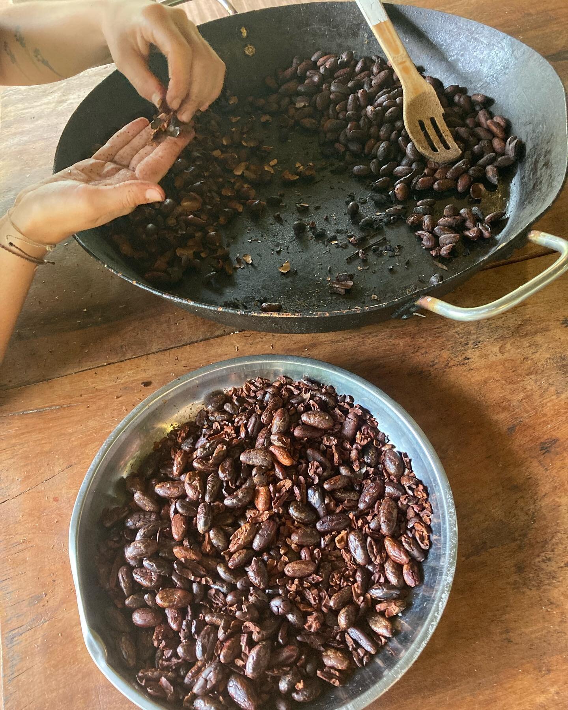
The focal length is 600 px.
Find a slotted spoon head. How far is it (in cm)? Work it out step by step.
Pixel: (427, 123)
Endpoints: (411, 82), (445, 162)
Apparent span = √((445 - 411)² + (162 - 82)²) = 87 px
Physical span ≈ 8.0 cm
Distance from the camera = focal length × physical span / apparent span = 600 × 8.0 / 87 = 55.2 cm
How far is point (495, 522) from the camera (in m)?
0.442
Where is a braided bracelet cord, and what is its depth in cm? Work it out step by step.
Pixel: (24, 237)
Endpoints: (4, 218), (52, 251)
Apparent span = √((52 - 4)² + (251 - 218)²) = 58 px
Physical span ≈ 4.7 cm
Distance from the camera = focal length × physical span / apparent span = 600 × 4.7 / 58 = 48.6 cm
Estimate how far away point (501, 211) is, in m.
0.530
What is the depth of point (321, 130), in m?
0.610
